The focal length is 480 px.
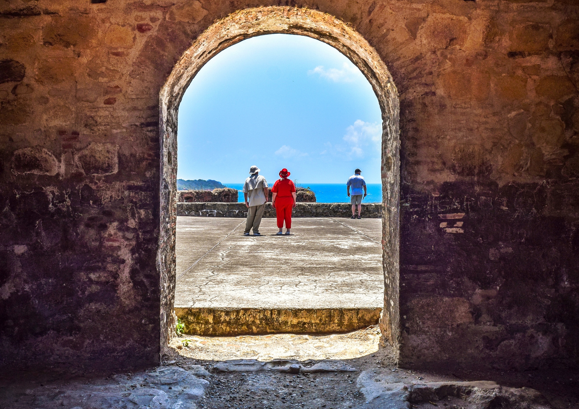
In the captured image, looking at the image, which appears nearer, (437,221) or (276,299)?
(437,221)

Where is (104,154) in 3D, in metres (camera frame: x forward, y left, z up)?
(3.13, 1.23, 0.34)

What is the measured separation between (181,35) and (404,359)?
8.50 feet

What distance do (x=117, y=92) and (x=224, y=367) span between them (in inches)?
77.9

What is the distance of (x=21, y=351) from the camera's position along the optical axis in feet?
10.3

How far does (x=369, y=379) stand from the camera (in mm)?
3093

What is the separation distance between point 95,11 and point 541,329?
361cm

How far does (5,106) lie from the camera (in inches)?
122

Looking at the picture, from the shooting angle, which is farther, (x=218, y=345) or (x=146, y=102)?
(x=218, y=345)

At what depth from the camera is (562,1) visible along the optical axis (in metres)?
3.12

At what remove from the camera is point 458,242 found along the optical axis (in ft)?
10.4

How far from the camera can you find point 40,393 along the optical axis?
279 centimetres

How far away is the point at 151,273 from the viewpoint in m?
3.15

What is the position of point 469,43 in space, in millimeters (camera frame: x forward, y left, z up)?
(3128, -1188, 1064)

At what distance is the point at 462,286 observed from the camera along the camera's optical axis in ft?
10.4

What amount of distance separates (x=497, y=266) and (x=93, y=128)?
283 cm

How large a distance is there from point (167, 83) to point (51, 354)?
196 cm

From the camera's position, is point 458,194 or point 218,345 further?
point 218,345

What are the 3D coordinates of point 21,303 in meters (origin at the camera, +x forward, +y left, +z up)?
(3.15, 1.78, -0.66)

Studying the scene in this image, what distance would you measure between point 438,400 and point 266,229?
848cm

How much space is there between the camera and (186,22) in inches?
120
